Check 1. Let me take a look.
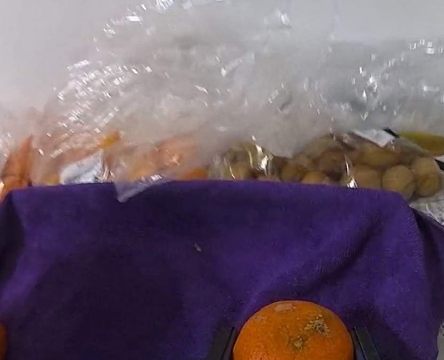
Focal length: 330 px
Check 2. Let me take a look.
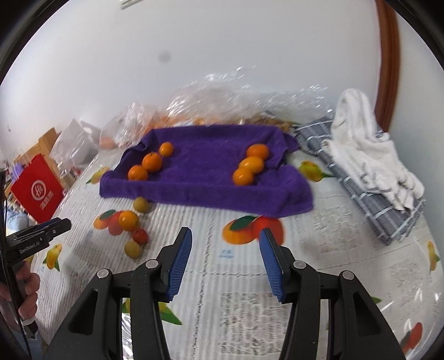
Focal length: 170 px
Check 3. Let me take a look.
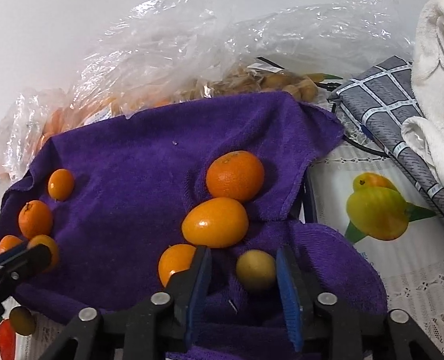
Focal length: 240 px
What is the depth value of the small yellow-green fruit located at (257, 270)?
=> about 12.2 centimeters
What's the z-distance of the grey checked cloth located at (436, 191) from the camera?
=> about 11.9 centimeters
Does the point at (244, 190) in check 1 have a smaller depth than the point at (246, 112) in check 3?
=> yes
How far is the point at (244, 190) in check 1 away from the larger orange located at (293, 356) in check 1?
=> about 11.4 centimeters
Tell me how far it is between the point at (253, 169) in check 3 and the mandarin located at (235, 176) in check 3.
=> about 1.3 centimeters
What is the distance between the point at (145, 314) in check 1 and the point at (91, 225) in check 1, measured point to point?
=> about 9.3 centimeters
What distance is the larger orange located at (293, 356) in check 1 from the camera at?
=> about 8.2 centimeters
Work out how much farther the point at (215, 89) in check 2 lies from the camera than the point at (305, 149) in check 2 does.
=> about 5.6 centimeters
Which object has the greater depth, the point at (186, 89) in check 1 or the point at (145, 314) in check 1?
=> the point at (186, 89) in check 1
